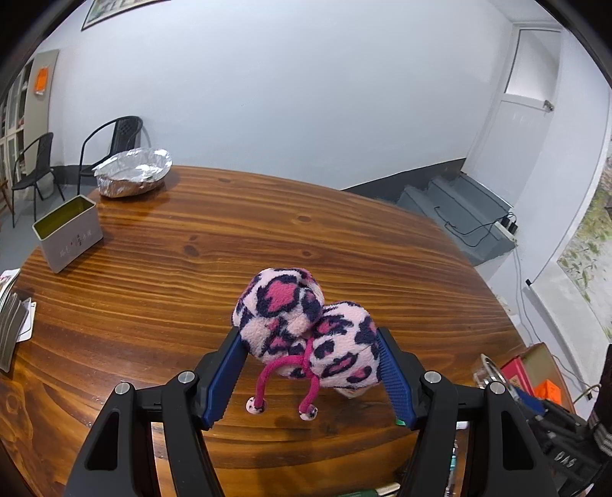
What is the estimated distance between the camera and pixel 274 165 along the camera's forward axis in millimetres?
1637

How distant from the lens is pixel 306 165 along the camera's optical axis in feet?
5.423

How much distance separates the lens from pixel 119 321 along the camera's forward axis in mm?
186

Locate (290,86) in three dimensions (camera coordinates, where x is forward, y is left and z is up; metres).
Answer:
(1.253, 0.131, 1.245)

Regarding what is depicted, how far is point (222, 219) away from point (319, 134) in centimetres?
144.6

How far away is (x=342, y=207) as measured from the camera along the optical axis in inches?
21.42

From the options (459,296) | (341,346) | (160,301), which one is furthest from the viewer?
(459,296)

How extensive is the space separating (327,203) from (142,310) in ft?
1.462

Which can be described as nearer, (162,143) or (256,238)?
(256,238)

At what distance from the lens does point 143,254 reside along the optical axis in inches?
10.45

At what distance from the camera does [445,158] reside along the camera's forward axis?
1592 mm

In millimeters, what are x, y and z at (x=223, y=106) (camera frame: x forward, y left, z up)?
(1298, 610, 1159)

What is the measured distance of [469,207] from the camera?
1329 millimetres

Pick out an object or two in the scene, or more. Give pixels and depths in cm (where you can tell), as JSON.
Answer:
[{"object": "open grey tin", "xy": [69, 233]}, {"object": "foil-covered dish", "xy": [132, 172], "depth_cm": 41.4}, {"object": "pink leopard-print plush toy", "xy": [306, 329], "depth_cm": 10.5}, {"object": "wooden table", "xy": [191, 268], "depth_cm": 27.5}]

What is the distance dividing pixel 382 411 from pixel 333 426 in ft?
0.183

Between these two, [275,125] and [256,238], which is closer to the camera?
[256,238]

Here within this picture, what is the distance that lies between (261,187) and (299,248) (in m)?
0.232

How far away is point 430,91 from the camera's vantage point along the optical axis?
122.2cm
